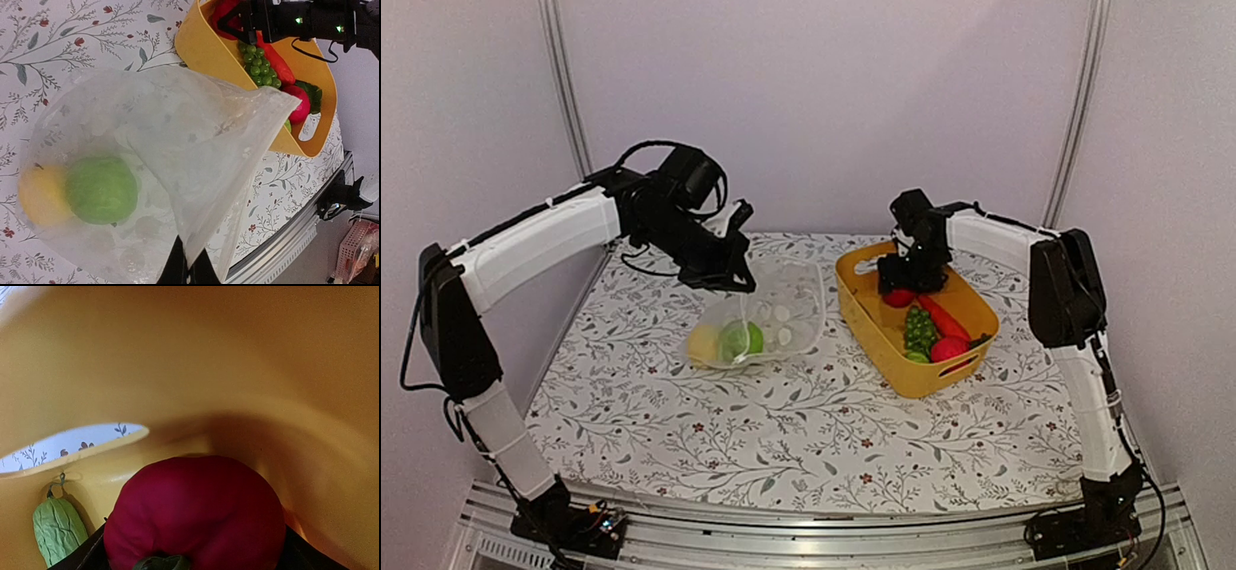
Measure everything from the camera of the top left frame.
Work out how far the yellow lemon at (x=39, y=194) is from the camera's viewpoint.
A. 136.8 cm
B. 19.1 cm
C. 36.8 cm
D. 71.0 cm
B.
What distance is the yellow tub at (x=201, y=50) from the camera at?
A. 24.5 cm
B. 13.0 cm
A.
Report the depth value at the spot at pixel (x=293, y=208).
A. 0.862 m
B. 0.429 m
B.
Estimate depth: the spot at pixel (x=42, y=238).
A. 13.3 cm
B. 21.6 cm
B.
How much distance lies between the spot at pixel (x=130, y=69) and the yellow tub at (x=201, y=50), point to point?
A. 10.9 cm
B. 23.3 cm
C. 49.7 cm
A.
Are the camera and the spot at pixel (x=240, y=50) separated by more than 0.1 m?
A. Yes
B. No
A.
